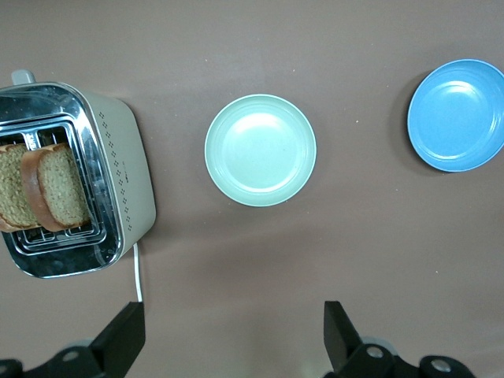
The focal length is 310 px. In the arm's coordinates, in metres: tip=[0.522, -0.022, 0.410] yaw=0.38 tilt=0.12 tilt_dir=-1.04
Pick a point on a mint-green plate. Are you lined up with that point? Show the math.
Mint-green plate: pixel (260, 143)
Where the gripper would land: (244, 180)
Error right in the image ≈ 0.030 m
Error up in the image ≈ 0.068 m
Image right, in the arm's axes = (cos(yaw), sin(yaw)) = (cos(0.38), sin(0.38)) = (0.929, 0.371)
Image up, in the arm's axes = (-sin(yaw), cos(yaw)) = (-0.371, 0.929)
Move = error right · image right + error up · image up = 0.030 · (0.929, 0.371) + 0.068 · (-0.371, 0.929) = (0.003, 0.074) m
New position = tip + move = (0.522, -0.022) + (0.003, 0.074) = (0.525, 0.052) m
Length of the move = √(0.003² + 0.074²) = 0.074 m
Lined up (within 0.02 m)? 0.074 ≥ 0.02, so no
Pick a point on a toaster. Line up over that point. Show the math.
Toaster: pixel (42, 114)
Where the gripper would land: (244, 180)
Error right in the image ≈ -0.238 m
Error up in the image ≈ 0.118 m
Image right, in the arm's axes = (cos(yaw), sin(yaw)) = (cos(0.38), sin(0.38)) = (0.929, 0.371)
Image up, in the arm's axes = (-sin(yaw), cos(yaw)) = (-0.371, 0.929)
Move = error right · image right + error up · image up = -0.238 · (0.929, 0.371) + 0.118 · (-0.371, 0.929) = (-0.265, 0.021) m
New position = tip + move = (0.522, -0.022) + (-0.265, 0.021) = (0.257, -0.001) m
Length of the move = √((-0.265)² + 0.021²) = 0.266 m
Lined up already (within 0.02 m)? 0.266 ≥ 0.02, so no
